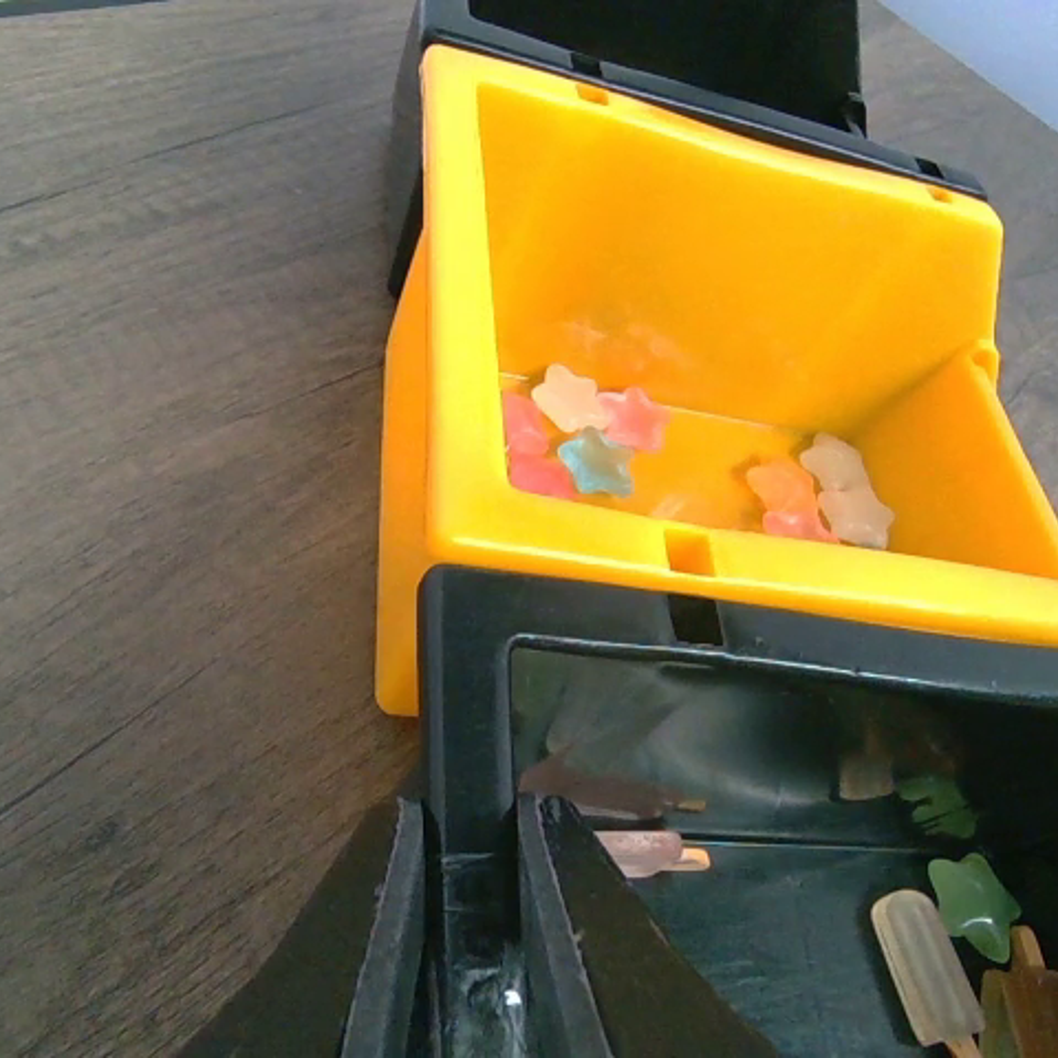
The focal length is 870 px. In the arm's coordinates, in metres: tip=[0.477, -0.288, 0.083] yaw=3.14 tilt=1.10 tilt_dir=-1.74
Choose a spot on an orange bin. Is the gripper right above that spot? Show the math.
Orange bin: pixel (783, 296)
Where the gripper would land: (473, 851)
Error right in the picture ~ 0.087 m
Error up in the picture ~ 0.146 m
Picture right, in the arm's axes = (cos(yaw), sin(yaw)) = (cos(3.14), sin(3.14)) = (-1.000, 0.002)
Picture up, in the arm's axes = (-sin(yaw), cos(yaw)) = (-0.002, -1.000)
Move = error right * picture right + error up * picture up = 0.087 * (-1.000, 0.002) + 0.146 * (-0.002, -1.000) = (-0.087, -0.146) m
New position = tip + move = (0.477, -0.288) + (-0.087, -0.146) = (0.390, -0.434) m
Distance to move = sqrt((-0.087)**2 + (-0.146)**2) = 0.170 m
Lined up (within 0.02 m)? 0.170 >= 0.02, so no
